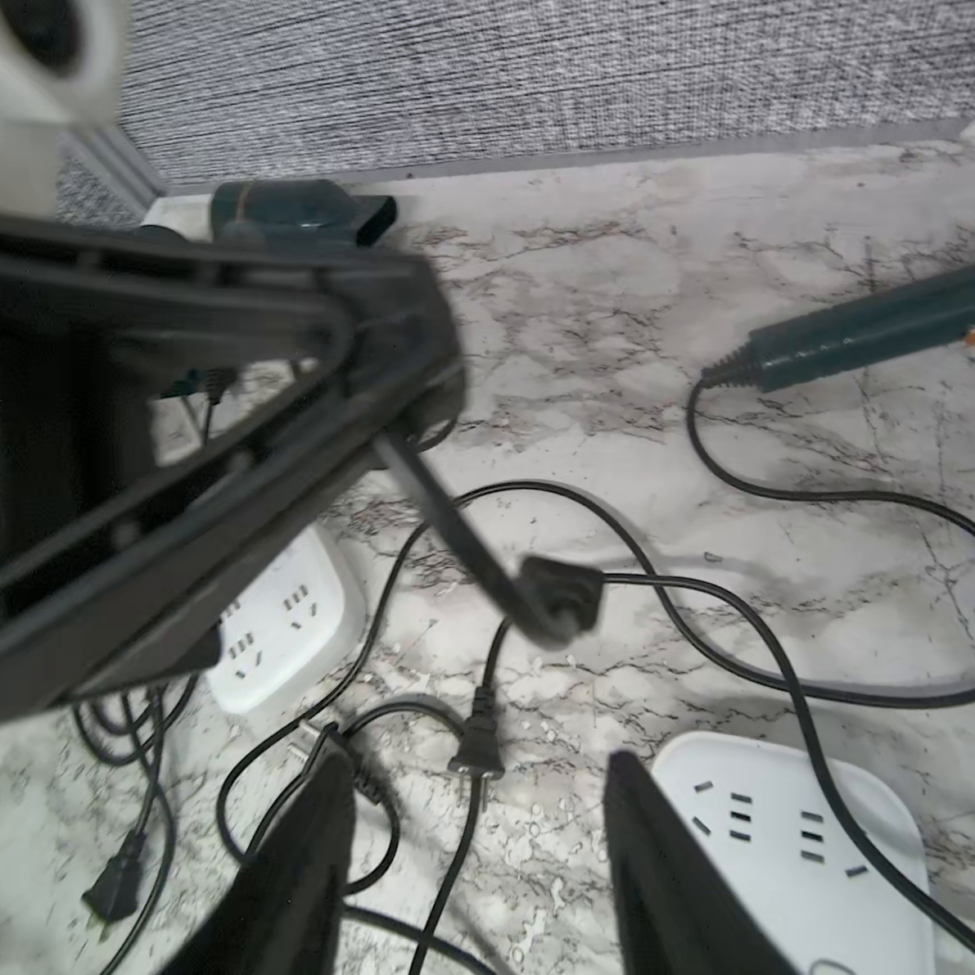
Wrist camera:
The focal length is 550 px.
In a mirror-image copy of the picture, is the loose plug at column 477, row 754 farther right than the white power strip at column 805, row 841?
Yes
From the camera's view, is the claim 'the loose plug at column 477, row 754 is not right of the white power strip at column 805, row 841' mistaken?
No
